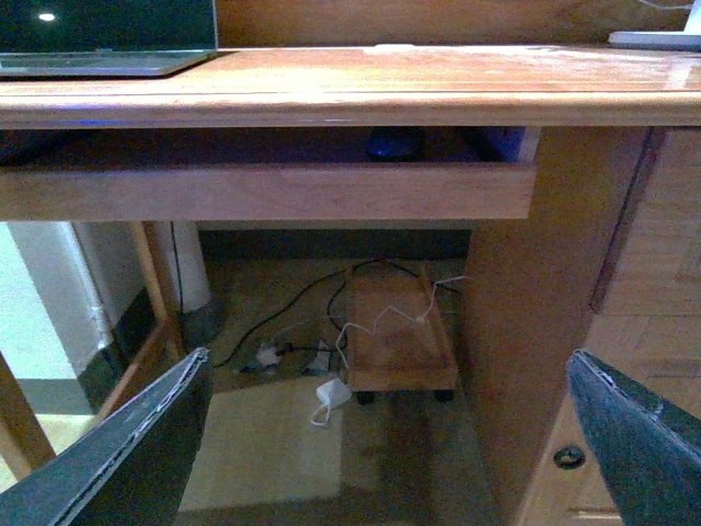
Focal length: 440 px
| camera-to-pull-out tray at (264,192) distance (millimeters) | 375 |
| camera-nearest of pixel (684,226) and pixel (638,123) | pixel (638,123) |
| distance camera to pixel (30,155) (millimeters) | 396 |
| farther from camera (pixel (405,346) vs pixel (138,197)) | pixel (405,346) |
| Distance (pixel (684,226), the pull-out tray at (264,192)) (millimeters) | 384 |
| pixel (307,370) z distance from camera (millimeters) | 1233 |
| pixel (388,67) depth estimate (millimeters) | 505 |
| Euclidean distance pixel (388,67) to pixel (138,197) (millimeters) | 313 |
